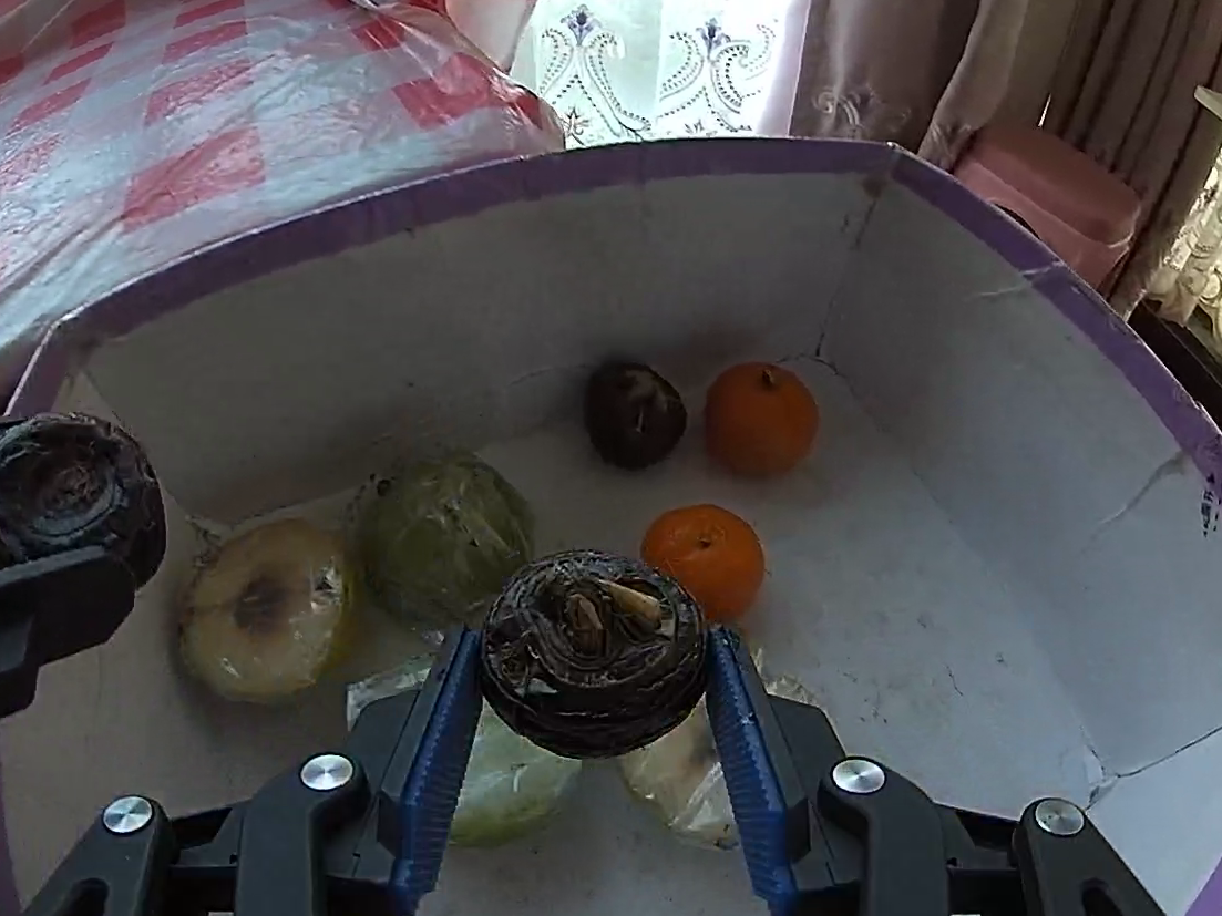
1. Would you say the green fruit at (445, 529) or the pink stool is farther from the camera?
The pink stool.
2. If I drew a straight line from the pink stool at (1061, 195) to the dark wrinkled fruit at (636, 415), how long would it be?
~88.9 cm.
3. Could you tell me whether the dark wrinkled fruit at (636, 415) would fit into a gap 9 cm wide?
Yes.
4. Depth of the red-and-white checked plastic bag from the viewer?
~31.0 cm.
5. Give me the direct distance from the green fruit at (445, 529) to the purple-rimmed cardboard box at (1030, 585).
~22.0 cm.
6. What distance is the purple-rimmed cardboard box from the camera at?
~22.6 cm.
